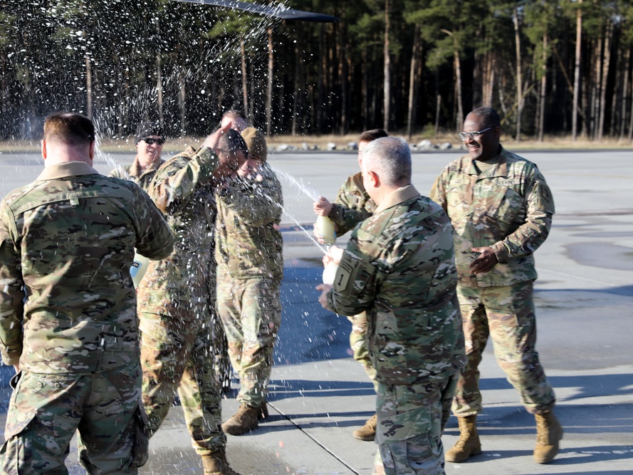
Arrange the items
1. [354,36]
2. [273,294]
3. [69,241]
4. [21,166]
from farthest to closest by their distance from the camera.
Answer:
[354,36] > [21,166] > [273,294] > [69,241]

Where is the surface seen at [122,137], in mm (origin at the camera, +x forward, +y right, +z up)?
(29013, -7326, 3786)

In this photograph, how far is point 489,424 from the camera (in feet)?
15.9

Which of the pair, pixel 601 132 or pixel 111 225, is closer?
pixel 111 225

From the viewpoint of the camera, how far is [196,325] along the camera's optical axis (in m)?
4.00

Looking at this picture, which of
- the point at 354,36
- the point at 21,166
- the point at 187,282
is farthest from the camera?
the point at 354,36

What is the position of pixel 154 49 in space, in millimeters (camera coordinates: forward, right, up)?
(27218, -5719, 6654)

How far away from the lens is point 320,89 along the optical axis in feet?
167

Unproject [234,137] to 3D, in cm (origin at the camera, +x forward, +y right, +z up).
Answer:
(411, -44, 54)

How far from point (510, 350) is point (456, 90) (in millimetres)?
55799

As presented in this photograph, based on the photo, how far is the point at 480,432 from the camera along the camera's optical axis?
472cm

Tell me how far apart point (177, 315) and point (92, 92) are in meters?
31.4

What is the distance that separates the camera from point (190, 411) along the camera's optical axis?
4.02m

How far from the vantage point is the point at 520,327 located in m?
4.28

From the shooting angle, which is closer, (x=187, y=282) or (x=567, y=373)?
(x=187, y=282)

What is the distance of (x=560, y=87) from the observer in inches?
2621

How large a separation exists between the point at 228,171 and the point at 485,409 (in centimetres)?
239

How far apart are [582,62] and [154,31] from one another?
4716cm

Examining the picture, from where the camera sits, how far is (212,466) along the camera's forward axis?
3.99 metres

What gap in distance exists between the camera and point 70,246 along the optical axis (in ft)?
9.46

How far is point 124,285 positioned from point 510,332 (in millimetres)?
2262

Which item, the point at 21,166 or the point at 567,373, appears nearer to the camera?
the point at 567,373

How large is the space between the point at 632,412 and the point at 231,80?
36263 millimetres
